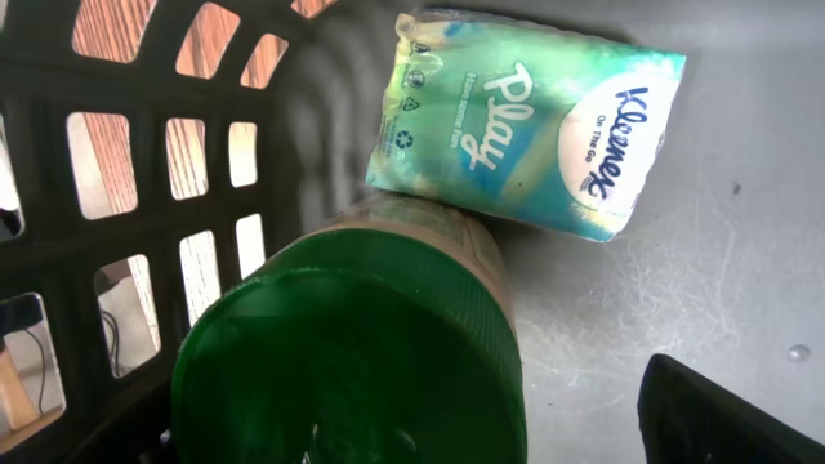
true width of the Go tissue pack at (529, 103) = 5.1 centimeters
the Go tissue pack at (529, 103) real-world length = 7.4 centimeters
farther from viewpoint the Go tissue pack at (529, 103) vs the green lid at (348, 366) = the Go tissue pack
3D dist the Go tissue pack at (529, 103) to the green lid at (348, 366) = 7.9 centimeters
